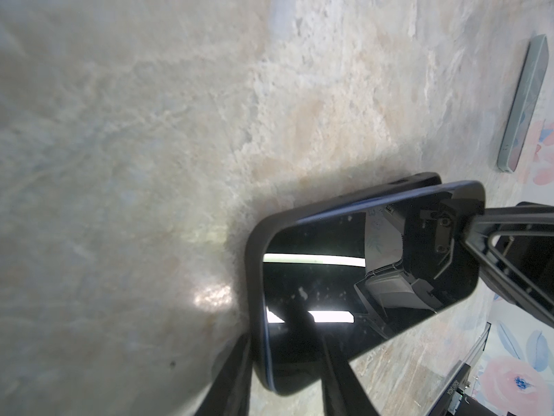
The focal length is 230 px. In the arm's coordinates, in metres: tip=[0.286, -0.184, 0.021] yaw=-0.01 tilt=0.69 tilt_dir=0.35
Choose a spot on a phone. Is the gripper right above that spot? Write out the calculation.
Phone: pixel (363, 257)
Where the gripper would land: (284, 347)
Error right in the picture ≈ 0.044 m
Error up in the picture ≈ 0.026 m
Picture right, in the arm's axes = (cos(yaw), sin(yaw)) = (cos(-0.01), sin(-0.01)) = (1.000, -0.010)
Picture up, in the arm's axes = (-sin(yaw), cos(yaw)) = (0.010, 1.000)
Move = error right · picture right + error up · picture up = 0.044 · (1.000, -0.010) + 0.026 · (0.010, 1.000) = (0.044, 0.026) m
New position = tip + move = (0.286, -0.184) + (0.044, 0.026) = (0.330, -0.158) m
Distance to move = √(0.044² + 0.026²) = 0.051 m
Lined up (within 0.02 m)? 0.051 ≥ 0.02, so no
